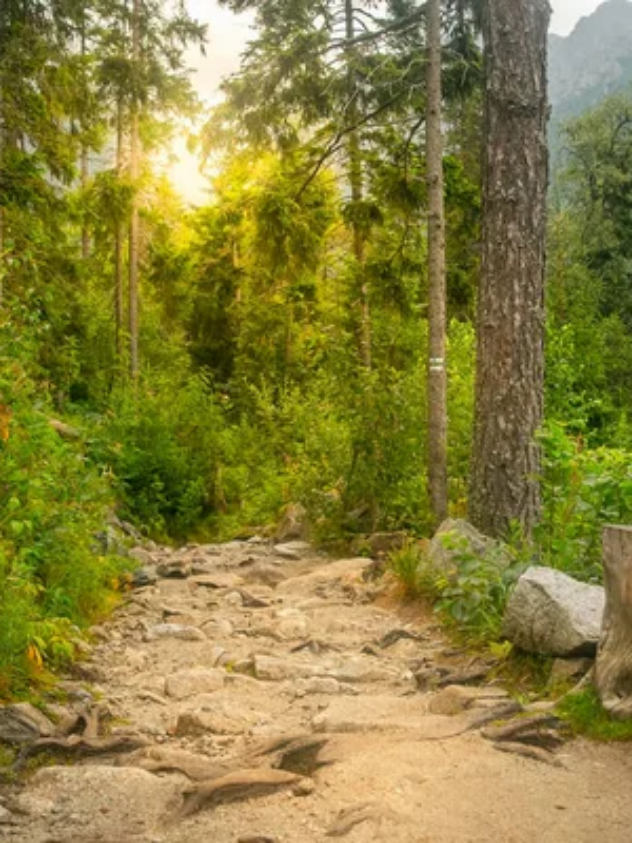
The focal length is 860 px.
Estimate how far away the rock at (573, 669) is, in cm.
528.1
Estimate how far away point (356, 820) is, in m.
3.584
